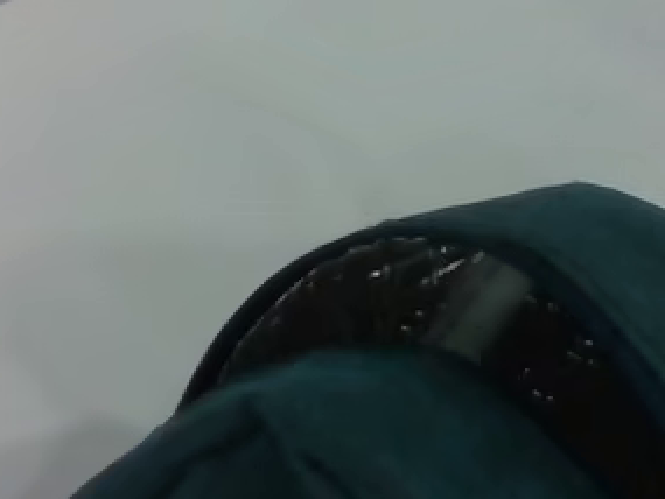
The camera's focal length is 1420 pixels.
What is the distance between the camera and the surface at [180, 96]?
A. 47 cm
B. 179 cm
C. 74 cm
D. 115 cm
A. 47 cm
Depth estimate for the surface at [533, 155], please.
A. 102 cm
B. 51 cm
B. 51 cm
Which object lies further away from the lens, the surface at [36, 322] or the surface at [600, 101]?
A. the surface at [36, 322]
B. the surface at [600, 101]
B. the surface at [600, 101]
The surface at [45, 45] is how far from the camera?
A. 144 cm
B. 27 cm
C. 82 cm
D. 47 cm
D. 47 cm
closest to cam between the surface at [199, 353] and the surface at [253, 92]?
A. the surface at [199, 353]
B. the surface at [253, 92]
A. the surface at [199, 353]
